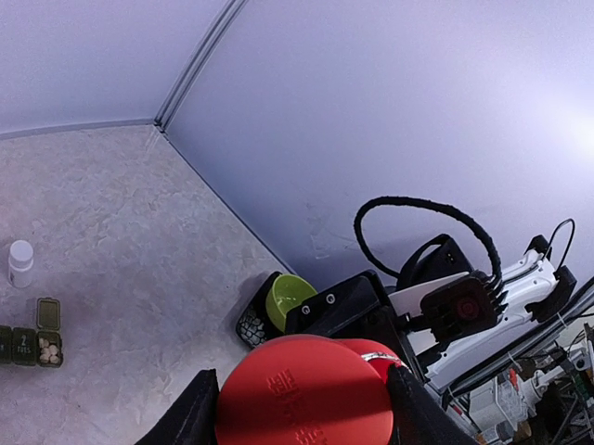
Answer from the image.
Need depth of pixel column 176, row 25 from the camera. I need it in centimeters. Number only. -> 58
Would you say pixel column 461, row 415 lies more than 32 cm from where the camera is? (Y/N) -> Y
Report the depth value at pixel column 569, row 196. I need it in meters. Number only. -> 0.49
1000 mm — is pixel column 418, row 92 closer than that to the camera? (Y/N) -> Y
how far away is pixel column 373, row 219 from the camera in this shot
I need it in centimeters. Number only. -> 67
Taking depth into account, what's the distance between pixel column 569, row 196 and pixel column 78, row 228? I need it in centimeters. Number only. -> 87
